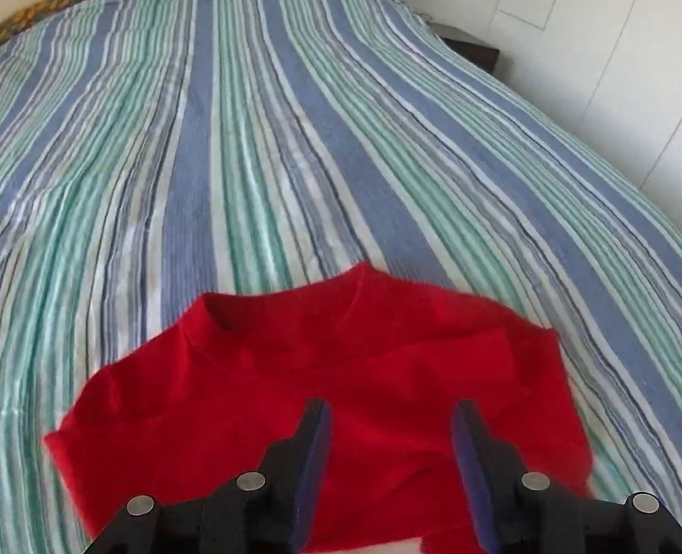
Q1. I'd like the distance from the camera to the point at <525, 36>. Tell me briefly.
A1. I'd say 128.6 cm.

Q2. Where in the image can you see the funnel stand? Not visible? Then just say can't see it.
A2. can't see it

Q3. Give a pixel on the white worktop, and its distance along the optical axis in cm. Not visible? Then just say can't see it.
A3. can't see it

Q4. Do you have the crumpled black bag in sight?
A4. No

Q5. Locate the striped bed cover and estimate the distance from the camera (cm). Not visible? Then just say can't see it.
A5. <268, 121>, 51.7 cm

